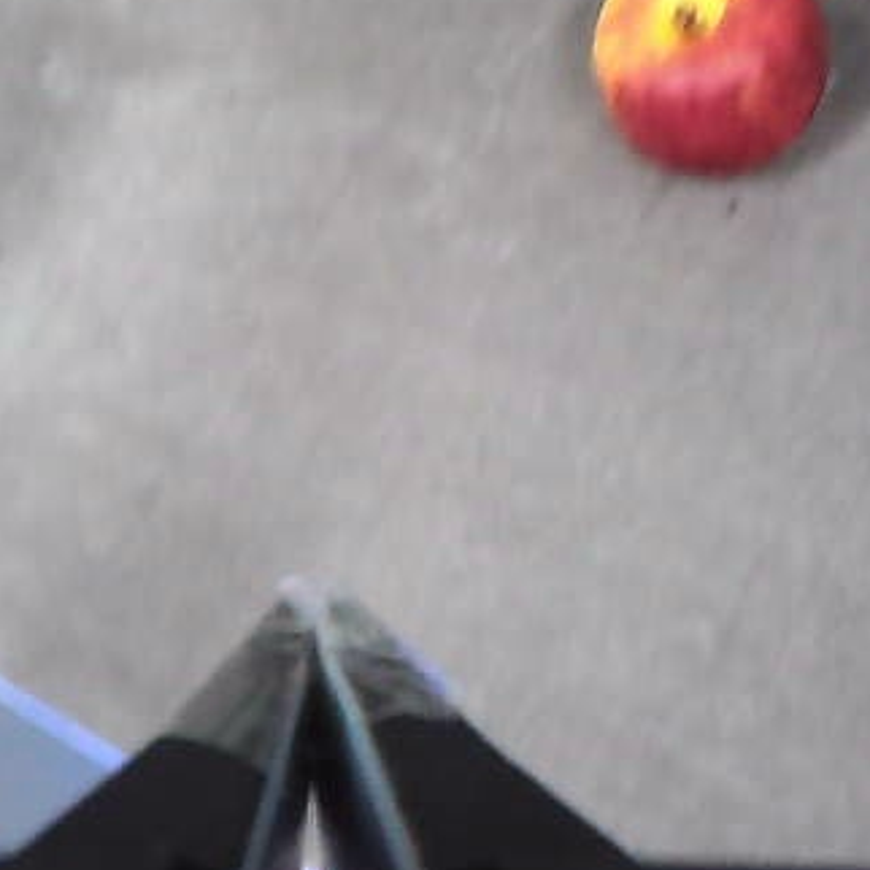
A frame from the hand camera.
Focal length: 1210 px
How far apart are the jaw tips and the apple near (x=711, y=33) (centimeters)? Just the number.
29.5
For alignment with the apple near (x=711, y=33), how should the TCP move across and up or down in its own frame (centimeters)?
right: 12.0, then up: 3.9
